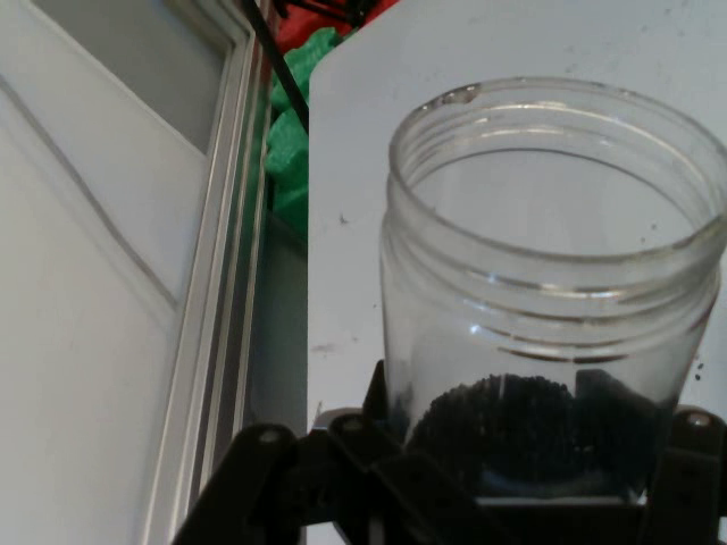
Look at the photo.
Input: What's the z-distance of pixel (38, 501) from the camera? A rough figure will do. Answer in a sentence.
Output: In this image, the depth of pixel (38, 501) is roughly 21 inches.
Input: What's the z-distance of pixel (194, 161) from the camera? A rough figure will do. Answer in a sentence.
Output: In this image, the depth of pixel (194, 161) is roughly 35 inches.
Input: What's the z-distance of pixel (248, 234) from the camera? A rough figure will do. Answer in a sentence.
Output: In this image, the depth of pixel (248, 234) is roughly 30 inches.
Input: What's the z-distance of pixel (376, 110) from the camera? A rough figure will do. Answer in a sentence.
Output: In this image, the depth of pixel (376, 110) is roughly 26 inches.
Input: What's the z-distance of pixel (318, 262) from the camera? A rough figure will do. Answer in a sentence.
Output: In this image, the depth of pixel (318, 262) is roughly 23 inches.
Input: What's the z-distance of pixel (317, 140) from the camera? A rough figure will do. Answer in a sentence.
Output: In this image, the depth of pixel (317, 140) is roughly 27 inches.
